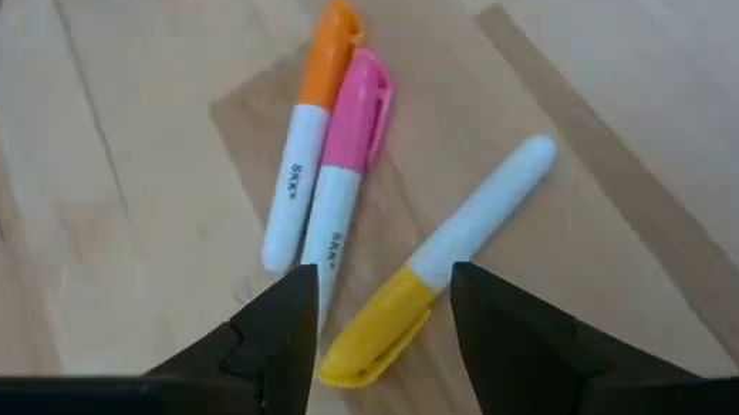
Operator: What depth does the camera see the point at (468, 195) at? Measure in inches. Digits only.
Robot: 5.2
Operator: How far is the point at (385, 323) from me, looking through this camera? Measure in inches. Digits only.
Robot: 4.8
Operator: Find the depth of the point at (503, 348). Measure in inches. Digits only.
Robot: 3.2
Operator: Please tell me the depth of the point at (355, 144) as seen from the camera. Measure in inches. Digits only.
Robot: 5.3
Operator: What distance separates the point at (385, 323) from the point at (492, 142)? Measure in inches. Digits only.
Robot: 2.3
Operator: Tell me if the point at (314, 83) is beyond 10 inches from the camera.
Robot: Nope.
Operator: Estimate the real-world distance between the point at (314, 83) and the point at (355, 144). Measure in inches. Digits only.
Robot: 1.0
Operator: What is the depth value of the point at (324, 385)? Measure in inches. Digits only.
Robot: 5.1
